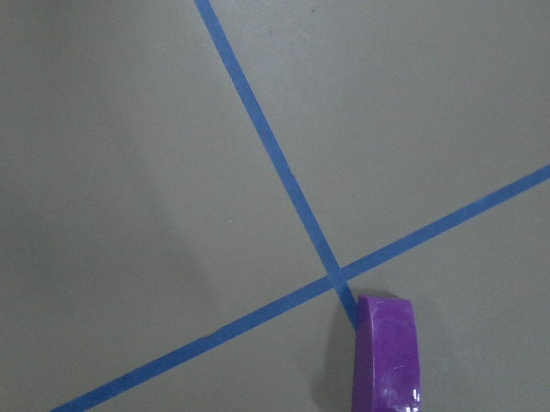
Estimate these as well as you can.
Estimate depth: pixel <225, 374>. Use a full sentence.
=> In this image, the depth of pixel <225, 374> is roughly 27.0cm.
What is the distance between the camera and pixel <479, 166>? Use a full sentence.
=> Pixel <479, 166> has a depth from the camera of 30.2cm.
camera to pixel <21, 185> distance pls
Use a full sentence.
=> Relative to the camera, pixel <21, 185> sits at a depth of 26.8cm.
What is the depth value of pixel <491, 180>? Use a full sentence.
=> The photo places pixel <491, 180> at a depth of 30.2cm.
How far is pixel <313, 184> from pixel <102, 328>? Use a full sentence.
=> The vector from pixel <313, 184> to pixel <102, 328> has a length of 17.3cm.
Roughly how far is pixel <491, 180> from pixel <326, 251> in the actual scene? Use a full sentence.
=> The segment joining pixel <491, 180> and pixel <326, 251> has a length of 13.9cm.
